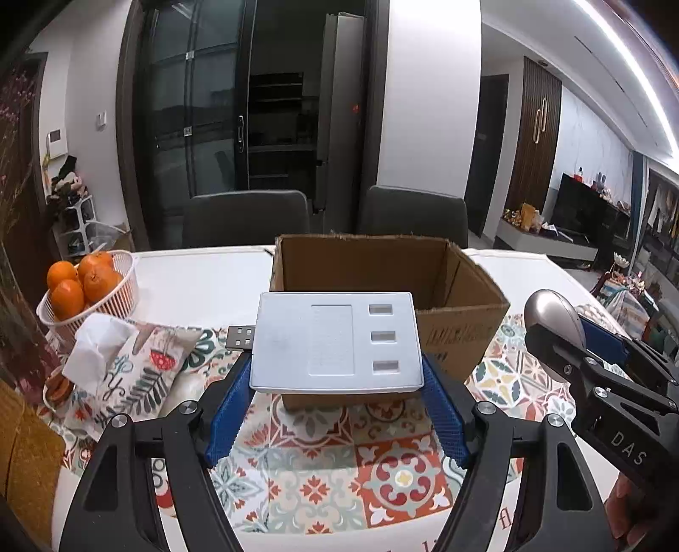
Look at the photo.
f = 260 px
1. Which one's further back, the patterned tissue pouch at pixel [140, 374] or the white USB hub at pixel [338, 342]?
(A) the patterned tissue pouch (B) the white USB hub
(A) the patterned tissue pouch
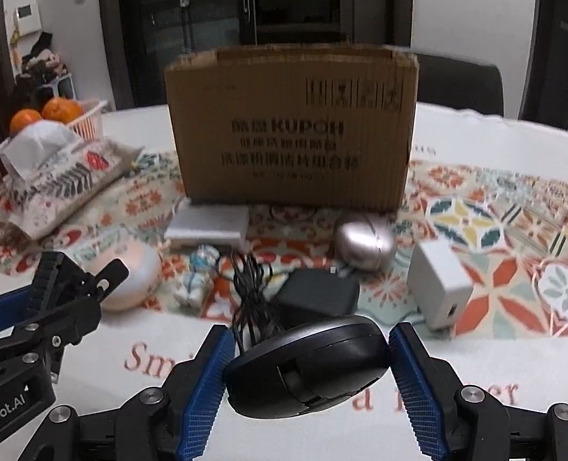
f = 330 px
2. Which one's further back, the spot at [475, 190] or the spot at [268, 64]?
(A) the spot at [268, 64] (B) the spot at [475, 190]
(B) the spot at [475, 190]
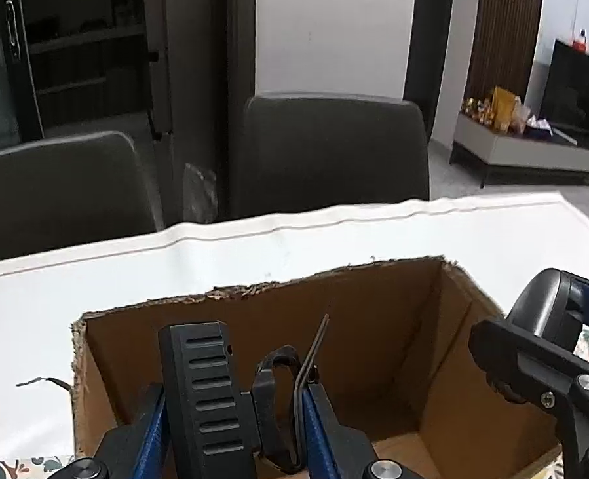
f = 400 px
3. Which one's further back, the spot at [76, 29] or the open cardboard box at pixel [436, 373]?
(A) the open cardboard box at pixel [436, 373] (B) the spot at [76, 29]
(B) the spot at [76, 29]
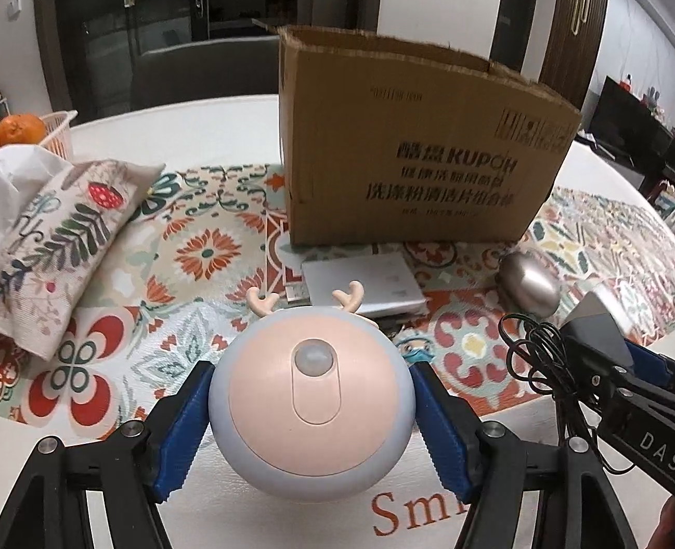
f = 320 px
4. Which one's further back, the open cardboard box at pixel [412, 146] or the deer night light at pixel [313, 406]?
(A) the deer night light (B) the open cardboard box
(B) the open cardboard box
